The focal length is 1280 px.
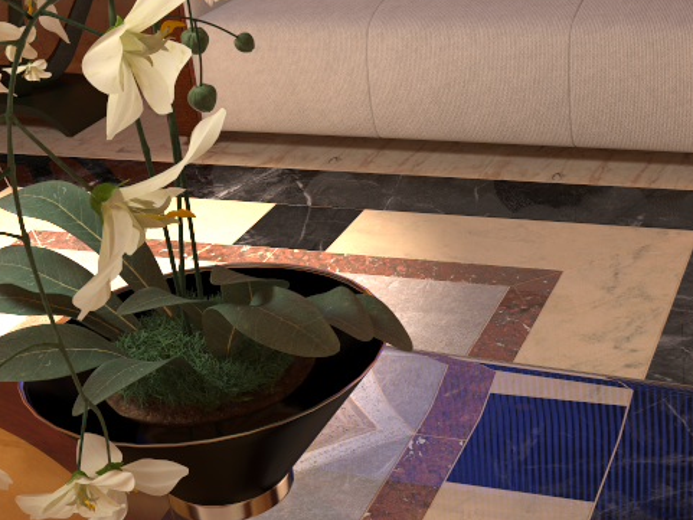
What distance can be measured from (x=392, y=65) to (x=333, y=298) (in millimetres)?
2225

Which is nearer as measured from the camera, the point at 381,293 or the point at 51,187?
the point at 51,187

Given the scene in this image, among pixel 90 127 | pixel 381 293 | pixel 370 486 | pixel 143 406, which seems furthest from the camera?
pixel 90 127

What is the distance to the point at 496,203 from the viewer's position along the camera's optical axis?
120 inches

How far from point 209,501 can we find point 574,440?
0.36 meters

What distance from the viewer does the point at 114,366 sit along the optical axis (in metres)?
1.06

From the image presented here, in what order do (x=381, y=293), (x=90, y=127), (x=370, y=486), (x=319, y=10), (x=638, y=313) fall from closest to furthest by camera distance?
(x=370, y=486) → (x=638, y=313) → (x=381, y=293) → (x=319, y=10) → (x=90, y=127)

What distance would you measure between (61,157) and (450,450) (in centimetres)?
263

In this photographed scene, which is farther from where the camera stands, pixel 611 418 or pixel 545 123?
pixel 545 123

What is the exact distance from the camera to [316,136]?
11.9ft

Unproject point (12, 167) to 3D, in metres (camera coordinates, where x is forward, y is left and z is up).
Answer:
(0.87, 0.22, 0.06)

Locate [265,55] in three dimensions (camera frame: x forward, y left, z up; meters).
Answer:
(3.38, 0.21, 0.54)

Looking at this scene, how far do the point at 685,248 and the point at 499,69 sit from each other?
70 cm

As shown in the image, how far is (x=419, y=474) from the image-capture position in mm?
1220

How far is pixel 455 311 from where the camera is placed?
2.57m

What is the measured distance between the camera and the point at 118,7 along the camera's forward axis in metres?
4.44

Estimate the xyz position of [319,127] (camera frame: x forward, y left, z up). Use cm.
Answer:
(342, 7, 35)

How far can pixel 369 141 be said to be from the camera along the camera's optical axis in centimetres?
353

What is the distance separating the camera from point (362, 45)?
3.26 meters

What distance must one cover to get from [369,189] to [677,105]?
78cm

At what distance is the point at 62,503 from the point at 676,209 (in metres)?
2.32

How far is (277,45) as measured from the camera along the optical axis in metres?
3.36
